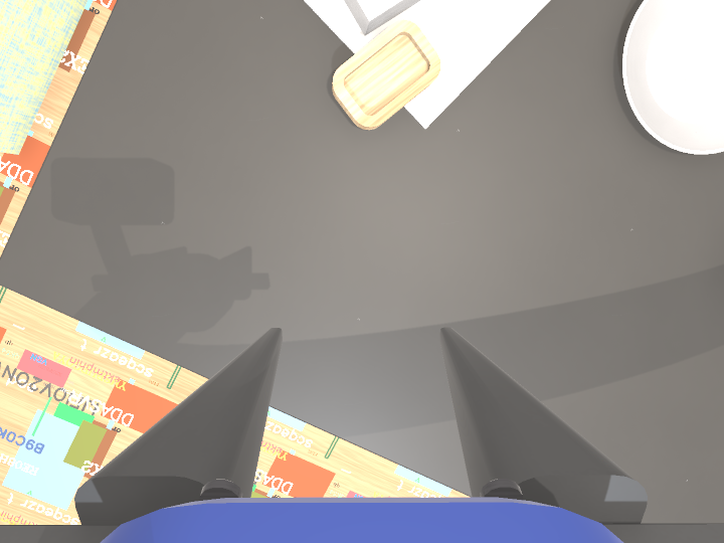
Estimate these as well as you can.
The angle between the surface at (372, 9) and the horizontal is 0°.
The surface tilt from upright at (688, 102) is 90°.
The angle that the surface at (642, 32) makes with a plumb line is 69°.
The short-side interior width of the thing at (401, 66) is 4 centimetres.
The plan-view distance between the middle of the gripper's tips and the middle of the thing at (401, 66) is 14 centimetres.
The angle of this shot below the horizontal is 80°.
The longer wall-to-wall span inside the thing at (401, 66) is 7 centimetres.
